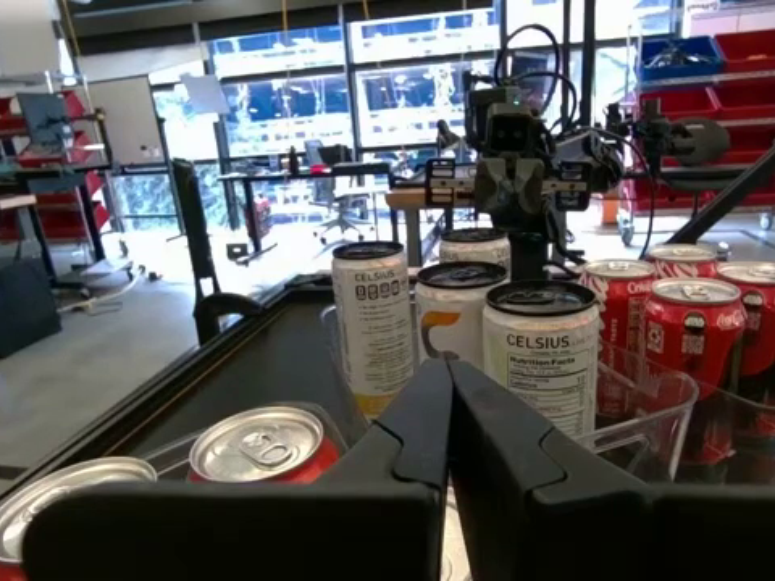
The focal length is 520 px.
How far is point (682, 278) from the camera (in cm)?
39.3
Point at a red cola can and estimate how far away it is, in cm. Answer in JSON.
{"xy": [622, 280], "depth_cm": 40.2}
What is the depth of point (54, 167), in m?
3.485
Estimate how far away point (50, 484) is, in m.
0.214
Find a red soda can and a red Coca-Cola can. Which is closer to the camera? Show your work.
Red soda can: pixel (682, 260), depth ≈ 43.0 cm
Red Coca-Cola can: pixel (267, 444), depth ≈ 24.3 cm
Depths: 24.3 < 43.0
Closer to the camera: red Coca-Cola can
